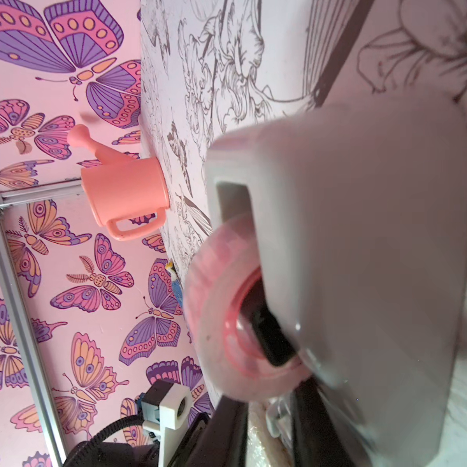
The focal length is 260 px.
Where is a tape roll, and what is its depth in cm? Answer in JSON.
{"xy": [234, 378], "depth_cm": 6.7}
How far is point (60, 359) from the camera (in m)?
0.724
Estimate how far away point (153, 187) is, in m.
0.459
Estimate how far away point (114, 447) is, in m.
0.322
